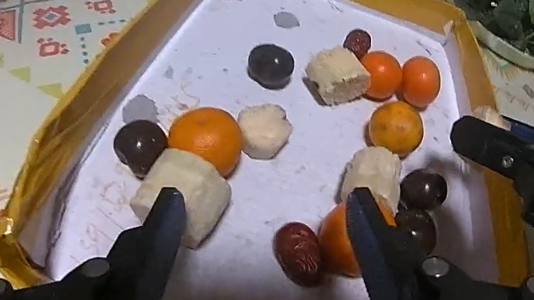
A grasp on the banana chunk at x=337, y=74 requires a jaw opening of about 3.2 cm.
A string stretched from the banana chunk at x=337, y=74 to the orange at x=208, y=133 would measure 9.3 cm.
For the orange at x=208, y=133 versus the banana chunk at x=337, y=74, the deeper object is the banana chunk.
